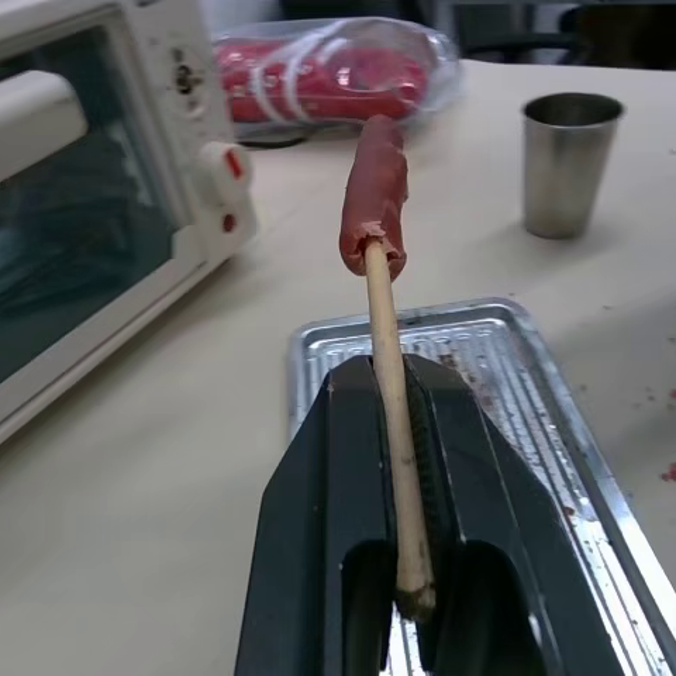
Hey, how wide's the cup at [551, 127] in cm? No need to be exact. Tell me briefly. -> Edge to edge, the cup at [551, 127] spans 5 centimetres.
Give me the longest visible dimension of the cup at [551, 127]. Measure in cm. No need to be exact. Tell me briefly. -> A ruler laid along the cup at [551, 127] would read about 10 centimetres.
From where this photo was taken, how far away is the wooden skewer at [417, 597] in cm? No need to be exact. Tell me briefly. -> In camera coordinates, the wooden skewer at [417, 597] has a depth of 6 centimetres.
